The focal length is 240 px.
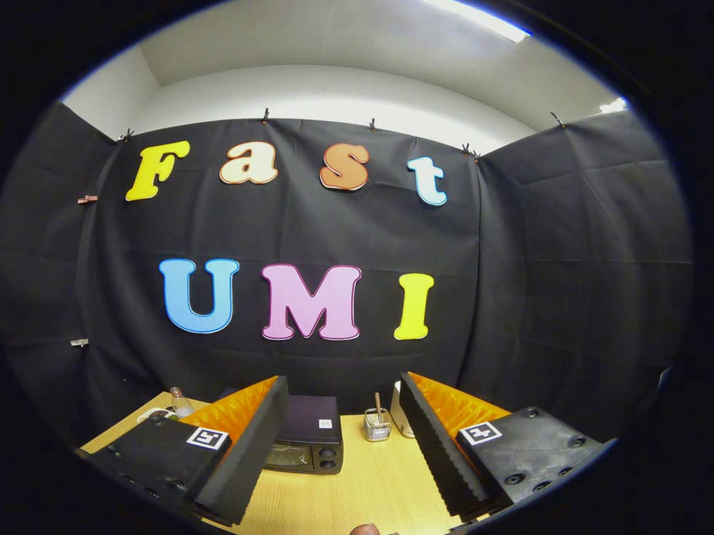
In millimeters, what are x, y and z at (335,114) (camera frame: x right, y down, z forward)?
(-112, -1010, 1128)

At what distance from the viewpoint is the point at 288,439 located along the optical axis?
37.3 cm

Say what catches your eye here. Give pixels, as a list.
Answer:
- white container (399, 412)
- little glass bottle (181, 403)
- wooden table (375, 483)

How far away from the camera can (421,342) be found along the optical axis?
38.88 inches

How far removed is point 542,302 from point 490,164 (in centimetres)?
97.6

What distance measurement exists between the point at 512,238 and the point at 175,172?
65.38 inches

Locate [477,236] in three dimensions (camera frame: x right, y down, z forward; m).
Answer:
(0.636, -0.192, 1.175)

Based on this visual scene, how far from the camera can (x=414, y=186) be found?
109.7 centimetres

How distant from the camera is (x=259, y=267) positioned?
2.853 ft

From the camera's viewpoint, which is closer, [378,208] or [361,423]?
[361,423]

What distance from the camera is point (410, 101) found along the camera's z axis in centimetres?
130.1

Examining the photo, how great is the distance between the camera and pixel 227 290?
82.3 centimetres

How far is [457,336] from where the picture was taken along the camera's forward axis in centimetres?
104.1

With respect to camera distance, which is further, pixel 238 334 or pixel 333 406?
pixel 238 334

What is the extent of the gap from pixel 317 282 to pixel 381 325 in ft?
1.04

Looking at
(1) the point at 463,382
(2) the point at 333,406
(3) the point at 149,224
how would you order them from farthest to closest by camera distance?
(1) the point at 463,382 → (3) the point at 149,224 → (2) the point at 333,406

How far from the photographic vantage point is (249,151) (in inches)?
36.62

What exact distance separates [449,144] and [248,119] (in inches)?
47.05
